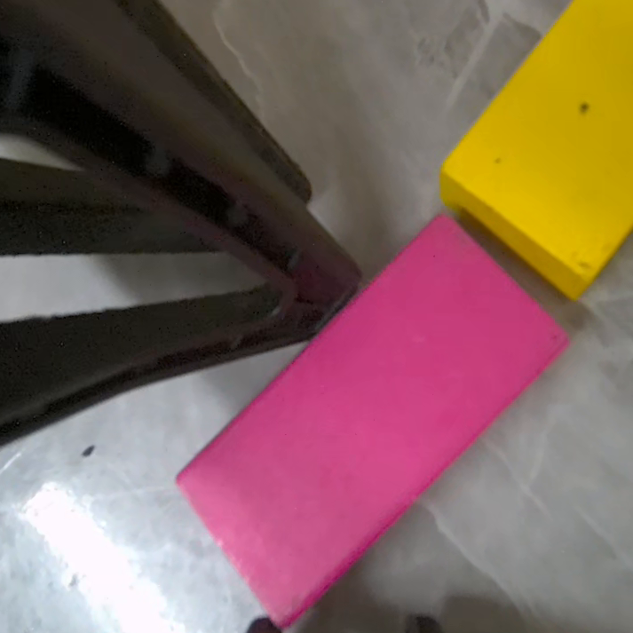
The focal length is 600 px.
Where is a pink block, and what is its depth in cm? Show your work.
Location: (334, 451)
Endpoints: (228, 556), (508, 276)
Size in pixels = √((508 - 228)² + (556 - 276)²) = 396 px
Real size ≈ 5.9 cm
Depth = focal length · real size / size in pixels = 600 · 5.9 / 396 = 8.9 cm
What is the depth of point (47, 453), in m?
0.117
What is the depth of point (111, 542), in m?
0.111
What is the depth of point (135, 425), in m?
0.115
